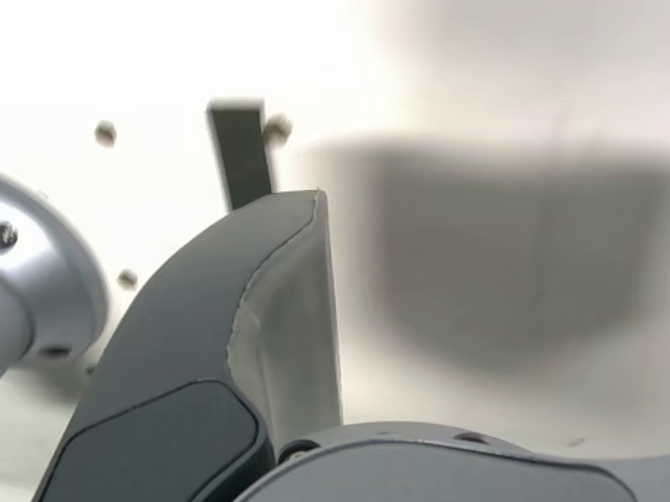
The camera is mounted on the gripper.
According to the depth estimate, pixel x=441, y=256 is 0.207 m from the camera.
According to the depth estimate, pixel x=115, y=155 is 0.207 m from the camera.
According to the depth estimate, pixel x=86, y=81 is 0.192 m from the camera.
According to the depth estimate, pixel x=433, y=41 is 0.165 m from the camera.
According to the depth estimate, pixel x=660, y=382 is 0.221 m from the camera.
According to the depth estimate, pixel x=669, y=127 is 0.167 m from the camera.
